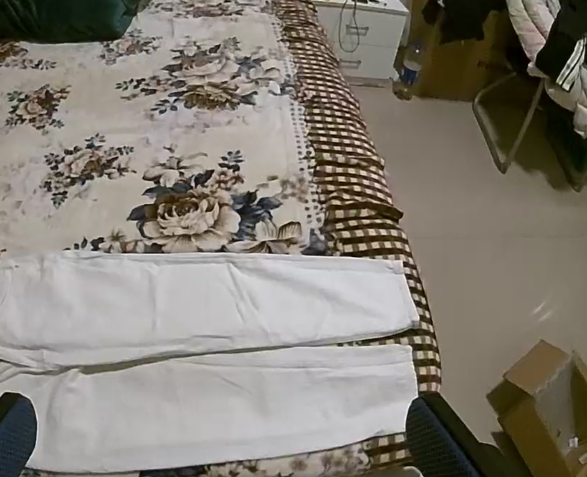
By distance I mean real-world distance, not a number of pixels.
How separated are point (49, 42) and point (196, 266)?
100.9cm

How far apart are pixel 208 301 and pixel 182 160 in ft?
1.12

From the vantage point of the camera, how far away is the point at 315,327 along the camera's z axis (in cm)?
69.7

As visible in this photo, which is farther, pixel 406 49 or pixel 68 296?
pixel 406 49

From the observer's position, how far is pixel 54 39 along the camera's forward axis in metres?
1.16

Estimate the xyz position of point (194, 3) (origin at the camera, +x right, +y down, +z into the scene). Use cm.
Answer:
(-32.3, -85.1, 141.2)

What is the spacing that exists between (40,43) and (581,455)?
7.109 feet

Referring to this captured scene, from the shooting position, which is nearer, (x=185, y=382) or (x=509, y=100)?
(x=185, y=382)

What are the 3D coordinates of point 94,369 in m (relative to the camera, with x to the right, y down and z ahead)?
(-0.307, 0.205, 0.624)

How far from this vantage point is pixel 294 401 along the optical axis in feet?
2.11

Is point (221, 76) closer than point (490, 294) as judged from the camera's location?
Yes

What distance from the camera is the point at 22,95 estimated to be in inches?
38.92

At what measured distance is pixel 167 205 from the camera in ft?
2.67

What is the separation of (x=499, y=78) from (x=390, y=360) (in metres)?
1.89

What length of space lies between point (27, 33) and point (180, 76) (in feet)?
1.99

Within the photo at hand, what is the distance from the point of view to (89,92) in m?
1.02

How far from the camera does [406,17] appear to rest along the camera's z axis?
174.5cm

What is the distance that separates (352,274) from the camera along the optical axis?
29.57 inches

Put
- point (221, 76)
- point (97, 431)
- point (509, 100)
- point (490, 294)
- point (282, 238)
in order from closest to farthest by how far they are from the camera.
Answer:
point (97, 431), point (282, 238), point (221, 76), point (490, 294), point (509, 100)

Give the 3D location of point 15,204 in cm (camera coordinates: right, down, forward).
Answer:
(-56.0, -7.9, 77.7)

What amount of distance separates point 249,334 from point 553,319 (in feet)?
4.34

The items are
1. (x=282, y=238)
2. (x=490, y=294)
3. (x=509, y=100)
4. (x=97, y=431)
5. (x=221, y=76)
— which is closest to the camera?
(x=97, y=431)

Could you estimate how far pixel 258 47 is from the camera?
4.040ft
